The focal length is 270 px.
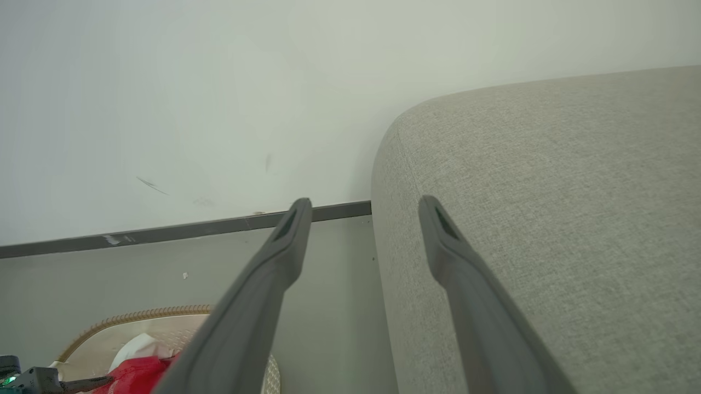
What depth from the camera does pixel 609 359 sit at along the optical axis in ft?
0.378

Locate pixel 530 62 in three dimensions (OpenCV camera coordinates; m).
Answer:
(0.286, -0.214, 0.421)

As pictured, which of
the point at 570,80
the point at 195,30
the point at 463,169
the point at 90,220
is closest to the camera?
the point at 463,169

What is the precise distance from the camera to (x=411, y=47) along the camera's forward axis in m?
0.401

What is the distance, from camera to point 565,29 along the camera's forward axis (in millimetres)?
387

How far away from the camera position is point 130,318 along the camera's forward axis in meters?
0.366

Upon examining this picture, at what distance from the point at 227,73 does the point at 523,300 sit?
0.465 metres

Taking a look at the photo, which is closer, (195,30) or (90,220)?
(195,30)

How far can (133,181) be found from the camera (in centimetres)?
55.0

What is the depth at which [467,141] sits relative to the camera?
24.4 centimetres

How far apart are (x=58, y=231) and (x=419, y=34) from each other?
93.0cm

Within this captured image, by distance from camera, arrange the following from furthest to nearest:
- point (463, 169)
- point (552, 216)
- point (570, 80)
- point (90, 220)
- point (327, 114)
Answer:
point (90, 220) > point (327, 114) > point (570, 80) > point (463, 169) > point (552, 216)

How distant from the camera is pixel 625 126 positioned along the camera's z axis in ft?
0.696

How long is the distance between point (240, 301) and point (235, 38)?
42.7 centimetres

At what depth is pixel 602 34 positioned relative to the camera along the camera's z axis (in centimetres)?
39.0

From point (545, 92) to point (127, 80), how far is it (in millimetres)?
580

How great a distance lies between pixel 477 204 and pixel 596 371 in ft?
0.361

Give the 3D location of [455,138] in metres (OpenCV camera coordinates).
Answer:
(0.099, -0.055, 0.254)

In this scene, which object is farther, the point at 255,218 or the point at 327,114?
the point at 255,218

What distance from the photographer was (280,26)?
0.374 m

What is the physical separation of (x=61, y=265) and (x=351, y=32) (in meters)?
0.890

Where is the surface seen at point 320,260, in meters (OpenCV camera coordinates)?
(-0.066, 0.141, 0.594)

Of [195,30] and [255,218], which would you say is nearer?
[195,30]
